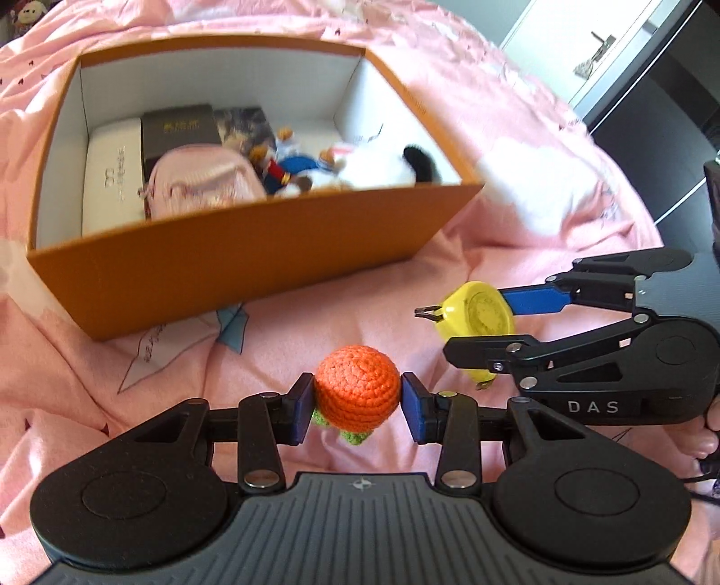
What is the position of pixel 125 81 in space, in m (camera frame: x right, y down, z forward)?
(-0.212, -0.197, 0.196)

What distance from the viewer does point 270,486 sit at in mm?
59

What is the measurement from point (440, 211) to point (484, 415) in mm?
194

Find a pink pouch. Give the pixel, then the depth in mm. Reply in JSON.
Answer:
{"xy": [202, 189], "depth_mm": 202}

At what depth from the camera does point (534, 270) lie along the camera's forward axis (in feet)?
0.976

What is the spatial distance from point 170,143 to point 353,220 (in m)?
0.185

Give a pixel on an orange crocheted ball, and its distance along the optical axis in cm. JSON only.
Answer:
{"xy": [357, 385], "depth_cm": 13.0}

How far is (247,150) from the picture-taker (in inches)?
10.91

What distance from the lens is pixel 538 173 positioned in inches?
11.90

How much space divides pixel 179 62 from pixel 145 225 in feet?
0.704

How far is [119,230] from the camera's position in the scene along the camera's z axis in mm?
119

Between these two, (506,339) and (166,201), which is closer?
(506,339)

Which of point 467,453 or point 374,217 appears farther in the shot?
point 374,217

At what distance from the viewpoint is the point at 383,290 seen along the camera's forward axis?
0.284m

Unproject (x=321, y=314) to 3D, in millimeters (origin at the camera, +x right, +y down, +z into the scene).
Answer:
(-30, 10, 255)

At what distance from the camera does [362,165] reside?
263mm

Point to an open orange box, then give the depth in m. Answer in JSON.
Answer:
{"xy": [252, 251], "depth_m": 0.190}

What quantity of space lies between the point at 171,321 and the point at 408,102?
27.4cm

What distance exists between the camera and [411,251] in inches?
12.15

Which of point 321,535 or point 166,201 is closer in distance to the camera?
point 321,535
